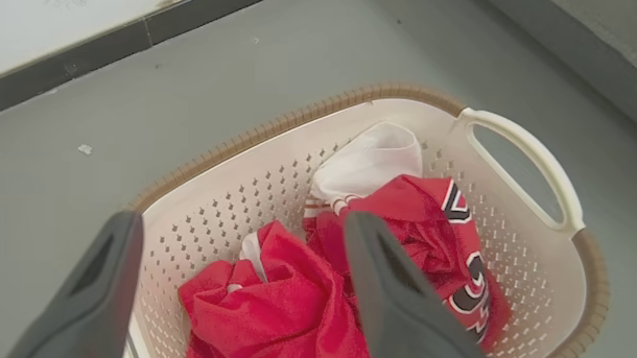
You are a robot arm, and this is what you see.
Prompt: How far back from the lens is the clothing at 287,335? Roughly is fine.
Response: roughly 0.37 m

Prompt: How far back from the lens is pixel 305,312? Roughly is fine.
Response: roughly 0.37 m

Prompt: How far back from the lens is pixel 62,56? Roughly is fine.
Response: roughly 0.55 m

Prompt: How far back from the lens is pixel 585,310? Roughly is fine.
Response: roughly 0.32 m

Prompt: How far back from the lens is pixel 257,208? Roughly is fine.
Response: roughly 0.43 m

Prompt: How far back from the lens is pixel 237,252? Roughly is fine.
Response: roughly 0.45 m

